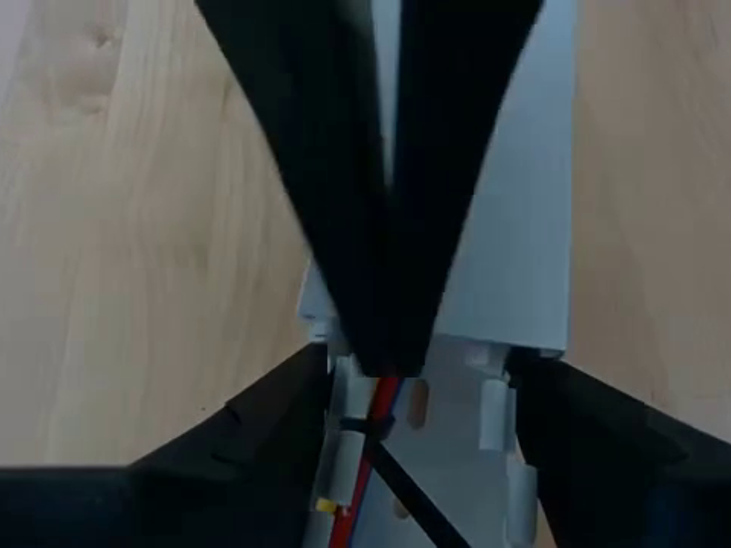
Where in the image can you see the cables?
(375, 455)

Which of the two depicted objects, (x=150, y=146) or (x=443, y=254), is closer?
(x=443, y=254)

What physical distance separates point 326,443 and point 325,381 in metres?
0.01

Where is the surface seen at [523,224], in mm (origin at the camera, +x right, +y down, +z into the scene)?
(30, -9, 93)

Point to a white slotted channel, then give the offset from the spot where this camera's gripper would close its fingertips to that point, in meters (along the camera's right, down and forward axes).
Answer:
(421,434), offset (0.001, 0.021, 0.017)

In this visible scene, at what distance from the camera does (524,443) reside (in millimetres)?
95

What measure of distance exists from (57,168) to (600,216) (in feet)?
0.59

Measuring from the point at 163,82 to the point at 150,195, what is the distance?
0.160 ft

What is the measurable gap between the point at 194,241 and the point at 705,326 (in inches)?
6.00

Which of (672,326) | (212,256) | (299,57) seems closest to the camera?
(299,57)

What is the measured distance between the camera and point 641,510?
0.06 meters

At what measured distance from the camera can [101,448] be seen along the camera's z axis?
134 mm

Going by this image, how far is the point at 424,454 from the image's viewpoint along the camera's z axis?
0.12 m

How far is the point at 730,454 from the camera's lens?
0.06m

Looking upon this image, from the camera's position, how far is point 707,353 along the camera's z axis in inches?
5.12

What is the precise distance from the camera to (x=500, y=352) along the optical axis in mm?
90

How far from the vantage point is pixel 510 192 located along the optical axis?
0.10m

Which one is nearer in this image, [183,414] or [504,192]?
[504,192]

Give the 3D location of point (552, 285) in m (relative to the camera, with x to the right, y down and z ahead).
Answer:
(0.034, 0.002, 0.089)
